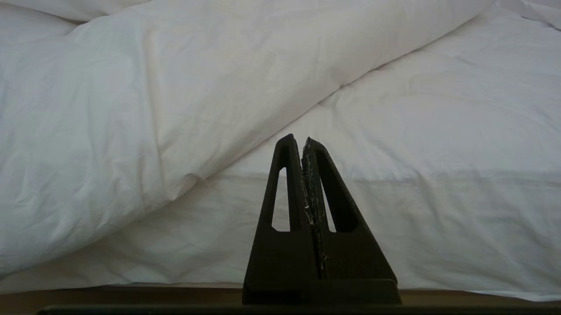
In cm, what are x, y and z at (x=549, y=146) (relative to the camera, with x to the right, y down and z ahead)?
(33.8, -1.5, 35.2)

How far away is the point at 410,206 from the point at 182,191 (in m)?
0.280

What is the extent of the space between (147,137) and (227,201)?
0.414ft

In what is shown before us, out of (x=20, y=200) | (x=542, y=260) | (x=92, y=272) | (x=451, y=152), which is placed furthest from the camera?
(x=92, y=272)

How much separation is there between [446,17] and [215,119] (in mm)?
591

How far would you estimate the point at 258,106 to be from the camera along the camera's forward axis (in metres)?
0.341

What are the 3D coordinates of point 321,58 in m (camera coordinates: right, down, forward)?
(0.056, -0.136, 0.385)

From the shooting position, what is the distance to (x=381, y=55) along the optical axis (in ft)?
1.615

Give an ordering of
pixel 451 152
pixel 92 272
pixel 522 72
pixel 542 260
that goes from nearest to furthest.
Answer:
pixel 451 152 → pixel 542 260 → pixel 92 272 → pixel 522 72

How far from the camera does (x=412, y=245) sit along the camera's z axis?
385 mm

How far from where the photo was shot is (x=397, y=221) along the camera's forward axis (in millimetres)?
366

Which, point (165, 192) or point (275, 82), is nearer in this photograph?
point (165, 192)

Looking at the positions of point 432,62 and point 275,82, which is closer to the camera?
point 275,82

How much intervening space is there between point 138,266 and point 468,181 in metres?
0.487

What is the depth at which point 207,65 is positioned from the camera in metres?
0.353

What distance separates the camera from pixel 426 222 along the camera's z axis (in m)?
0.363

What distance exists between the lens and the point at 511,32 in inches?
28.80

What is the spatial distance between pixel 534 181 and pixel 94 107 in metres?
0.520

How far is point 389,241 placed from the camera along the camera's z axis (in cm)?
38.3

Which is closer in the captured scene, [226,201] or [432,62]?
[226,201]

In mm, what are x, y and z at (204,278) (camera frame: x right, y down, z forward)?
(-123, 193, 456)

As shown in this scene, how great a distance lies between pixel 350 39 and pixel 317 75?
0.306 feet

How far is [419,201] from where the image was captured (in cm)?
35.3
